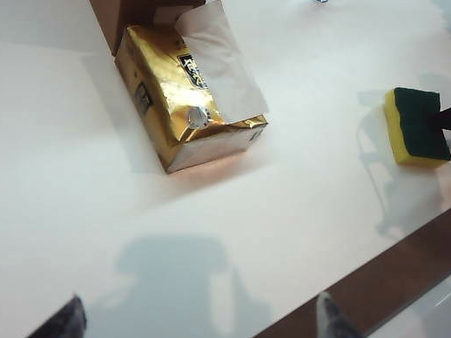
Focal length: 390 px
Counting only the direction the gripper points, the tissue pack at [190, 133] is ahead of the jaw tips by 0.246 m.
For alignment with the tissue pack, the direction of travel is left.
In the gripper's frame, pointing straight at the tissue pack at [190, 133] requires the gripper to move down.
